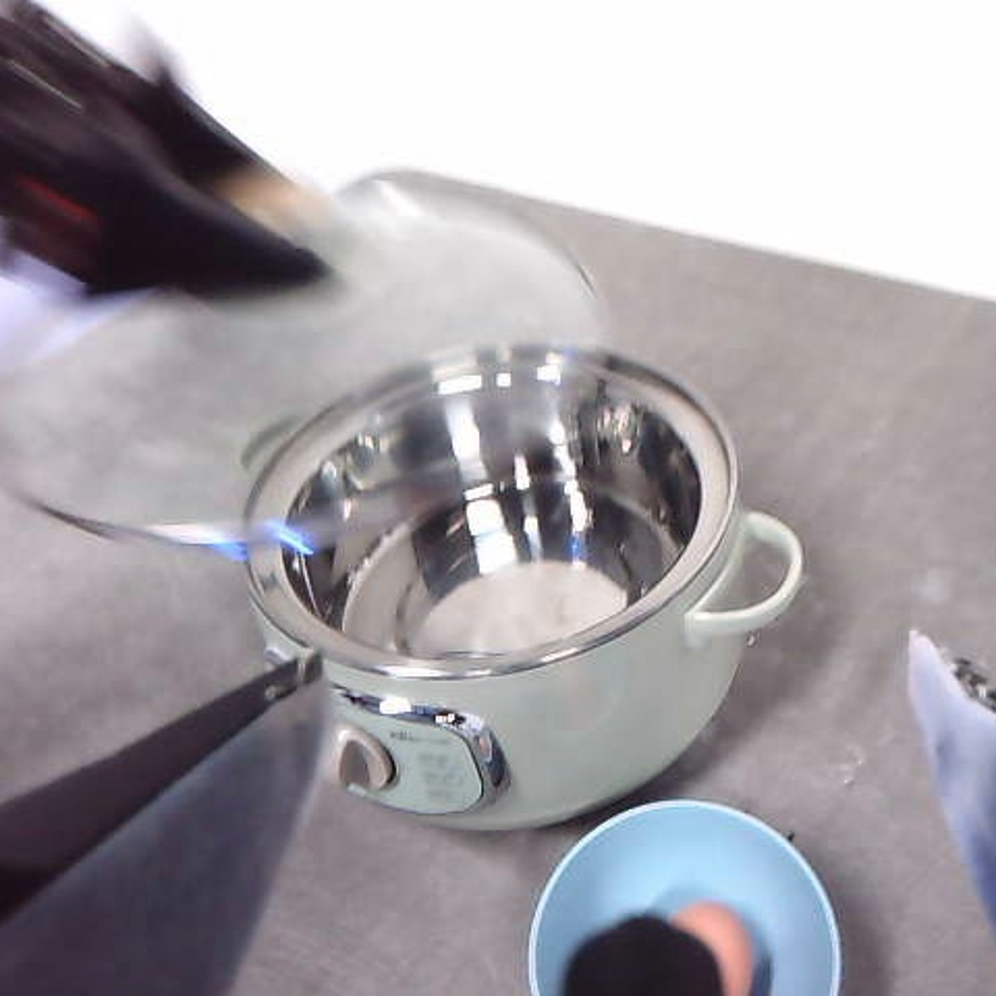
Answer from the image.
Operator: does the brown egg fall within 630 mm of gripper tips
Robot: yes
